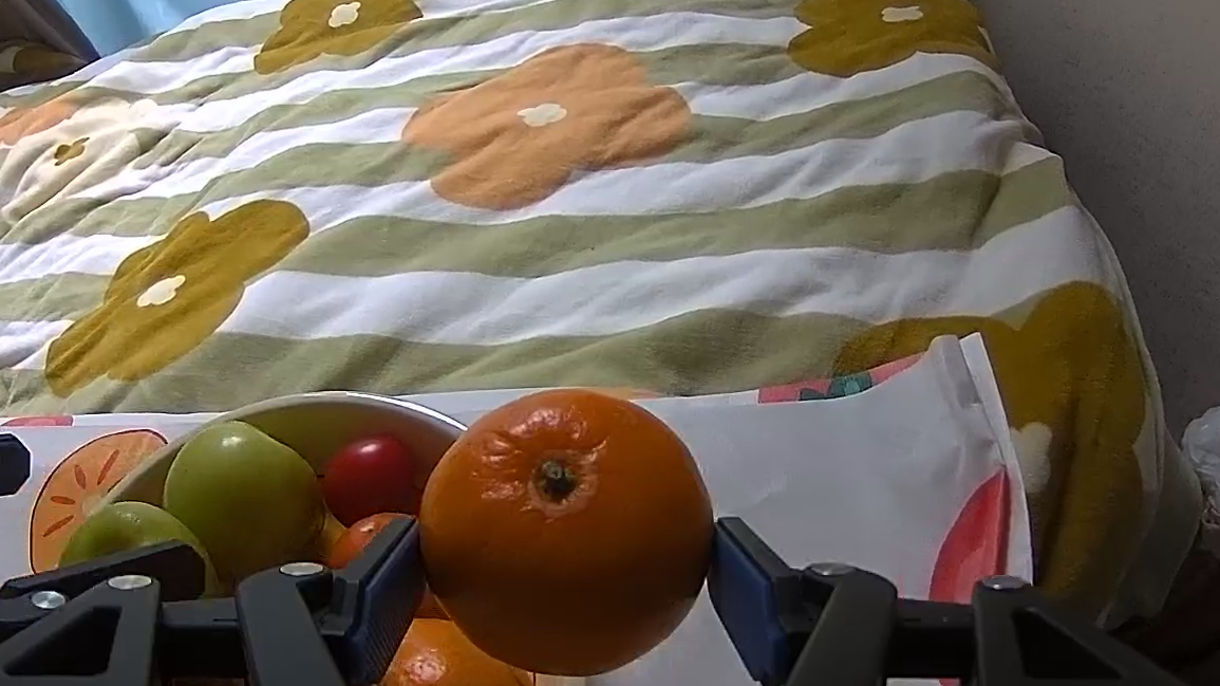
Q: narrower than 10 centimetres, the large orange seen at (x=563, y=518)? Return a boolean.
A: True
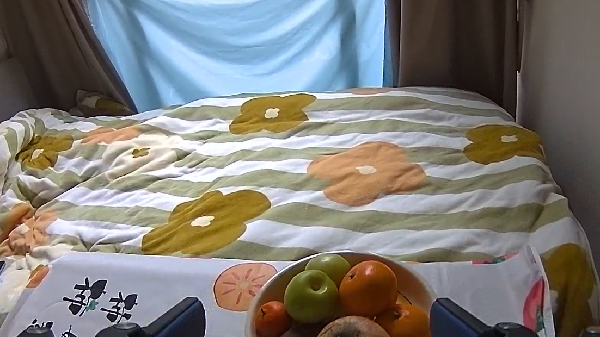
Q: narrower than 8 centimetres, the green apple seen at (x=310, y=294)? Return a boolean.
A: True
